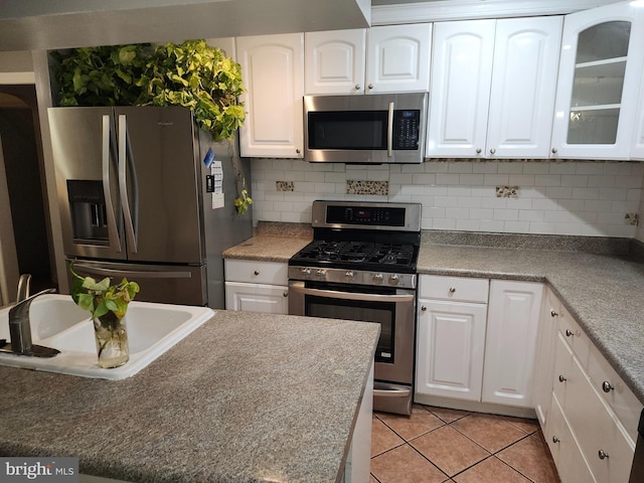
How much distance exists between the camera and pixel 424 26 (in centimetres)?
238

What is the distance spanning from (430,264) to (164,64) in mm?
1833

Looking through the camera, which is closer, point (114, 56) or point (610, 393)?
point (610, 393)

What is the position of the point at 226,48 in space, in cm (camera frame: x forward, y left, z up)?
(268, 60, 121)

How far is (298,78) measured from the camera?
2.62m

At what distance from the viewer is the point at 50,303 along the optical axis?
1635mm

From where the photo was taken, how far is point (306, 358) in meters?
1.24

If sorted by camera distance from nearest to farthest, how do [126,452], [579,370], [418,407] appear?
[126,452] → [579,370] → [418,407]

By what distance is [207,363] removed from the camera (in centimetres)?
119

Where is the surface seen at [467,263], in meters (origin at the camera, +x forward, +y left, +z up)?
(2.43, -0.82, -0.12)

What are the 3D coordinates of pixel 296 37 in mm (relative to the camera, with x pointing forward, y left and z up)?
(2555, 153, 1214)

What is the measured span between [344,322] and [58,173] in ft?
6.49

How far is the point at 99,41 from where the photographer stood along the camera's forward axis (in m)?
0.88

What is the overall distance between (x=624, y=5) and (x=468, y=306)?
5.39 ft

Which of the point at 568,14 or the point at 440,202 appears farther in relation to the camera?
the point at 440,202

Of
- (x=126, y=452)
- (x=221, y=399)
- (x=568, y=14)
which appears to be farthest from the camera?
(x=568, y=14)

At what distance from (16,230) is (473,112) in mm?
4867

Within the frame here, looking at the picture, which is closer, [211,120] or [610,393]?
[610,393]

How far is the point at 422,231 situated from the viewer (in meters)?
2.90

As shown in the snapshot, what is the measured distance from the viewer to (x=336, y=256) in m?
2.56

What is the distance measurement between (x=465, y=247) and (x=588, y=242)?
28.7 inches

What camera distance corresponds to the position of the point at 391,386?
2494mm

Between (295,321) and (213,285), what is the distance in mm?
1192
